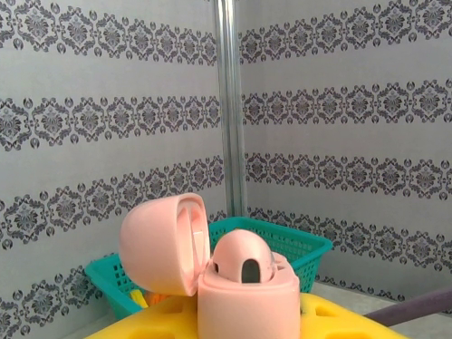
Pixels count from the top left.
<question>What's the lid at (165, 242)'s width? Give it in metres.</question>
<answer>0.019</answer>
<question>Compare the depth of the lid at (165, 242) and the basket at (287, 242); which is closer to the camera?</question>
<answer>lid</answer>
